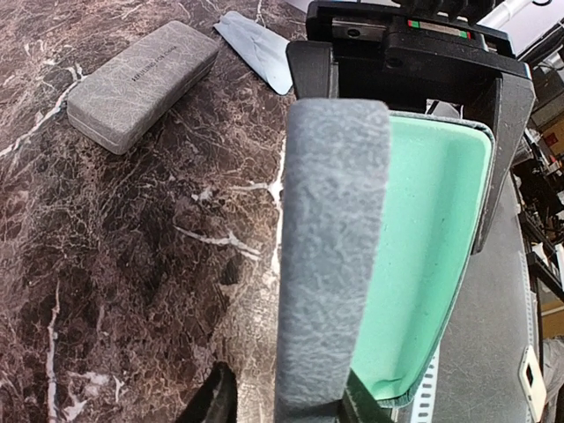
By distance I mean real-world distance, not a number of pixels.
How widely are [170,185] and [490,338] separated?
1.525 ft

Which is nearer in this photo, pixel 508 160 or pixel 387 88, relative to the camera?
pixel 508 160

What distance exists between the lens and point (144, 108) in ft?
0.686

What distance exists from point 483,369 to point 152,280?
1.394 ft

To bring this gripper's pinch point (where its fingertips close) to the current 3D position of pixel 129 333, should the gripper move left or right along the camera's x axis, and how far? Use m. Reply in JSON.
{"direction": "left", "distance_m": 0.099}

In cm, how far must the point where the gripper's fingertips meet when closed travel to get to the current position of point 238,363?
12.3

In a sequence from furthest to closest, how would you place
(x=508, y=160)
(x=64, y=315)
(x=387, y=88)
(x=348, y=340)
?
(x=64, y=315), (x=387, y=88), (x=508, y=160), (x=348, y=340)

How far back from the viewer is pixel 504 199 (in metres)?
0.559

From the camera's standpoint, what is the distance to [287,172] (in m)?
0.049

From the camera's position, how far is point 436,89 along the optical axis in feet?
0.410

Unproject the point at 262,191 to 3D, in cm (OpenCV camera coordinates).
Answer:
(-1.1, -1.9, 27.0)

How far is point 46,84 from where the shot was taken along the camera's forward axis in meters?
0.210

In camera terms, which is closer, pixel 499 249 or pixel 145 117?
pixel 145 117

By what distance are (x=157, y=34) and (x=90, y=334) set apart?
0.269 metres

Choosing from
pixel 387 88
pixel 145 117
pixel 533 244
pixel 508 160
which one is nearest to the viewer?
pixel 508 160

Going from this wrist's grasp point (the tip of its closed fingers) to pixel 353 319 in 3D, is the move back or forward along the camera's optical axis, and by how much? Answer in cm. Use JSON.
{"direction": "back", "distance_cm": 3.7}

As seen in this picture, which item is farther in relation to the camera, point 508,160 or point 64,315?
point 64,315

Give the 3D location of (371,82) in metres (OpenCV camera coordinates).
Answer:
(0.048, -0.064, 0.135)

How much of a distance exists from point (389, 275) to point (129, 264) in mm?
167

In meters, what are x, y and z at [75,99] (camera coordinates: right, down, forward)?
(-0.151, -0.086, 0.184)

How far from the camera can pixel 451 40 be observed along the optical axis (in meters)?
0.101

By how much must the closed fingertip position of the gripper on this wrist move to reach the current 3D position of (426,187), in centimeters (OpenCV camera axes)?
(5.9, -6.4, 2.0)

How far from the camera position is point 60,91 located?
215mm

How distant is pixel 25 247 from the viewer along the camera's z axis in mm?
160

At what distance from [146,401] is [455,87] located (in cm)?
25.3

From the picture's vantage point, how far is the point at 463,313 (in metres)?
0.329

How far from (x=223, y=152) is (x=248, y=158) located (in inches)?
0.95
